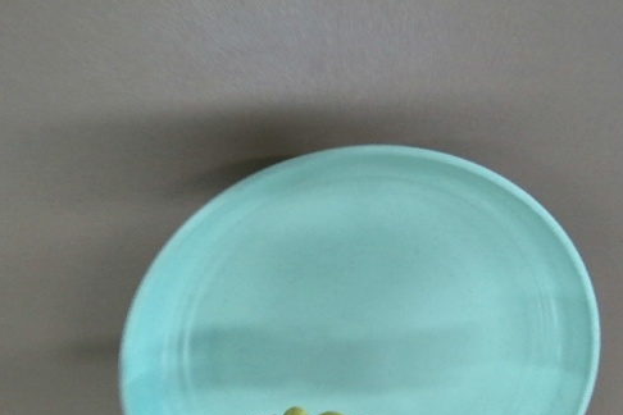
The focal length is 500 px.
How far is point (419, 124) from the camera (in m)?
0.199
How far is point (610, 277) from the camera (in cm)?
23.0
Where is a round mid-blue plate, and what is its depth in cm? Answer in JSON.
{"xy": [394, 286], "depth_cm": 21.5}
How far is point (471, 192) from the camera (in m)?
0.194
